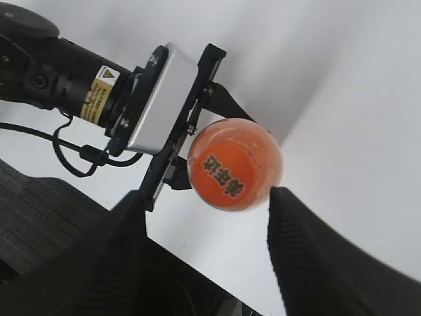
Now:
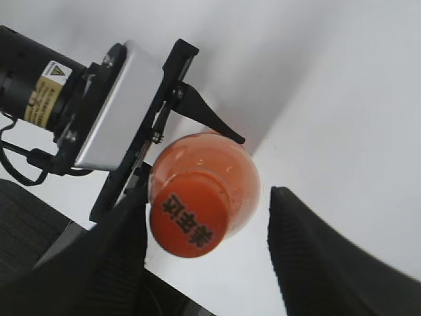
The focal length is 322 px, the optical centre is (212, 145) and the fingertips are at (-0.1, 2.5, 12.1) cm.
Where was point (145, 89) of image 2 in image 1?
[183, 82]
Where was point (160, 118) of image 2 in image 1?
[194, 113]
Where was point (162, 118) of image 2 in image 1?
[195, 113]
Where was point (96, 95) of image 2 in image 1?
[144, 86]
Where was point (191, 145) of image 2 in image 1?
[222, 128]
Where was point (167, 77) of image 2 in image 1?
[200, 76]
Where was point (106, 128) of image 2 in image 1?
[153, 115]
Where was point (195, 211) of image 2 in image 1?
[229, 167]
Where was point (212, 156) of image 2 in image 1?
[241, 134]
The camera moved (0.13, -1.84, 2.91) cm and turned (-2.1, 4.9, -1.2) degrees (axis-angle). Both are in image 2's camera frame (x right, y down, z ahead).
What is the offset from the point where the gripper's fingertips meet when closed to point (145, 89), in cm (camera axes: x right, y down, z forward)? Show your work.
Match in image 1: (183, 82)
Lens distortion: small
Corrected for the turn = (183, 82) rotated by (2.1, -4.9, 1.2) degrees = (156, 68)
Disparity in y = 68 - 89 = -21 px
Pixels from centre = 68 - 145 = -77 px
Depth = (focal length * move down - pixels from centre * move ahead) / disparity = (322 * (-1.84) - (-77) * 2.91) / (-21) = (-592.48 - (-224.07)) / (-21) = -368.41 / (-21) = 17.5 cm
Right of the camera = (x - centre x) * depth / focal length = (145 - 212) * 17.5 / 322 = -3.6 cm
Down from the camera = (y - centre y) * depth / focal length = (89 - 145) * 17.5 / 322 = -3.0 cm
Offset = (right, down, depth) - fingertips = (-3.6, -3.0, 17.5) - (-0.1, 2.5, 12.1) = (-3.5, -5.5, 5.4) cm
Would the fingertips close on that exact spot? no
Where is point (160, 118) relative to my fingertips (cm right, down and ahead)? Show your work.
Match in image 1: (194, 113)
Lens distortion: small
Corrected for the turn = (194, 113) rotated by (2.1, -4.9, 1.2) degrees = (167, 100)
Disparity in y = 100 - 118 = -18 px
Pixels from centre = 100 - 145 = -45 px
Depth = (focal length * move down - pixels from centre * move ahead) / disparity = (322 * (-1.84) - (-45) * 2.91) / (-18) = (-592.48 - (-130.95)) / (-18) = -461.53 / (-18) = 25.6 cm
Right of the camera = (x - centre x) * depth / focal length = (160 - 212) * 25.6 / 322 = -4.1 cm
Down from the camera = (y - centre y) * depth / focal length = (118 - 145) * 25.6 / 322 = -2.1 cm
Offset = (right, down, depth) - fingertips = (-4.1, -2.1, 25.6) - (-0.1, 2.5, 12.1) = (-4.0, -4.6, 13.5) cm
Would the fingertips close on that exact spot? no
